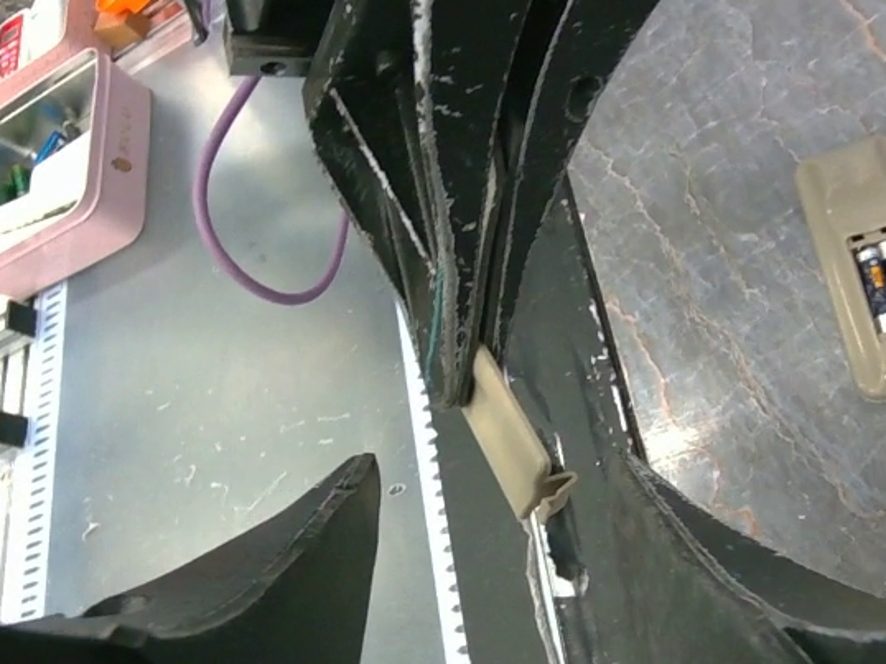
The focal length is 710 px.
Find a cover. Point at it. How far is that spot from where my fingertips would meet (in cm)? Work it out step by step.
Where the fingertips would meet: at (492, 466), depth ≈ 14.9 cm
Cover: at (509, 435), depth ≈ 16.3 cm
Ahead = object depth - fingertip depth = 16.3 - 14.9 = 1.4 cm
Right of the fingertips ≈ 0.4 cm
Down from the fingertips ≈ -0.5 cm
Straight-line distance = √(ahead² + right² + down²) = √(1.4² + 0.4² + (-0.5)²) = 1.5 cm
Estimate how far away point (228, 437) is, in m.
0.502
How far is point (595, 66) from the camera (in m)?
0.137
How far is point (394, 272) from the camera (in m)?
0.182
